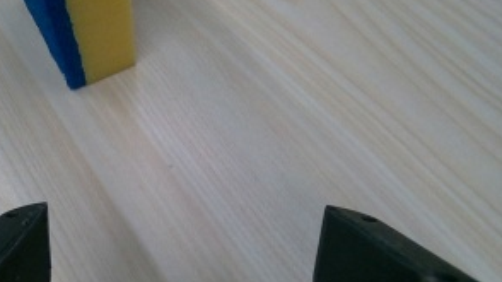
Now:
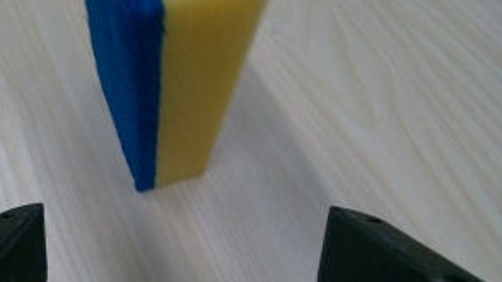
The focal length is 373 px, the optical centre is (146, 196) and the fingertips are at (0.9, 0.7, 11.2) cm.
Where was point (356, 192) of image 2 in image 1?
[288, 59]
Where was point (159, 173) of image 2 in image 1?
[88, 73]
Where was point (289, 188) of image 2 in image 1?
[222, 65]
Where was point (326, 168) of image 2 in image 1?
[256, 42]
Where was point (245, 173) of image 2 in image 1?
[176, 57]
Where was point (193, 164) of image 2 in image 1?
[121, 58]
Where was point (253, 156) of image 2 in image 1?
[181, 40]
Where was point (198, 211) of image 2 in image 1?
[135, 99]
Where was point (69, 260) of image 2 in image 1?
[14, 174]
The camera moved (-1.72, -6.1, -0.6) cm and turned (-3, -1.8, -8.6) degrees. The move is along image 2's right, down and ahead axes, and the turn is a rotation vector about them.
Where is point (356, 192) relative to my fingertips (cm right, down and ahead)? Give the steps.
Match in image 1: (288, 59)
Lens distortion: small
Without the rotation = (288, 59) rotated by (3, 1.8, 8.6) degrees = (326, 59)
Disparity in y = 59 - 192 = -133 px
Pixels from centre = 59 - 196 = -137 px
Depth = (focal length * move down - pixels from centre * move ahead) / disparity = (373 * (-6.1) - (-137) * (-0.6)) / (-133) = (-2275.3 - 82.2) / (-133) = -2357.5 / (-133) = 17.7 cm
Right of the camera = (x - centre x) * depth / focal length = (356 - 146) * 17.7 / 373 = 10.0 cm
Down from the camera = (y - centre y) * depth / focal length = (192 - 196) * 17.7 / 373 = -0.2 cm
Offset = (right, down, depth) - fingertips = (10.0, -0.2, 17.7) - (0.9, 0.7, 11.2) = (9.1, -0.9, 6.5) cm
Between the fingers? no
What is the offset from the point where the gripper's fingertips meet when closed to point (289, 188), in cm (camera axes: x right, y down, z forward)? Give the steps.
Match in image 1: (222, 65)
Lens distortion: small
Without the rotation = (222, 65) rotated by (3, 1.8, 8.6) degrees = (257, 56)
Disparity in y = 56 - 188 = -132 px
Pixels from centre = 56 - 196 = -140 px
Depth = (focal length * move down - pixels from centre * move ahead) / disparity = (373 * (-6.1) - (-140) * (-0.6)) / (-132) = (-2275.3 - 84) / (-132) = -2359.3 / (-132) = 17.9 cm
Right of the camera = (x - centre x) * depth / focal length = (289 - 146) * 17.9 / 373 = 6.9 cm
Down from the camera = (y - centre y) * depth / focal length = (188 - 196) * 17.9 / 373 = -0.4 cm
Offset = (right, down, depth) - fingertips = (6.9, -0.4, 17.9) - (0.9, 0.7, 11.2) = (6.0, -1.1, 6.7) cm
Between the fingers? no
